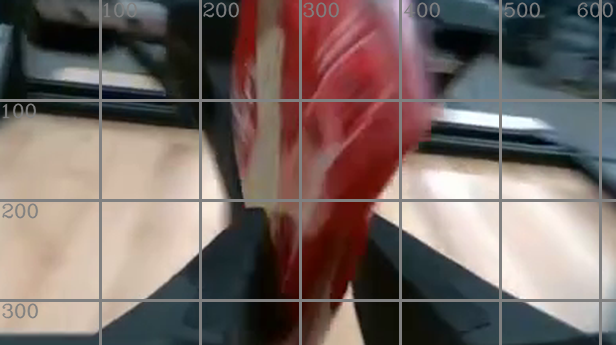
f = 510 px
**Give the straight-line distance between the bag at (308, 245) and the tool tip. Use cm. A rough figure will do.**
2 cm.

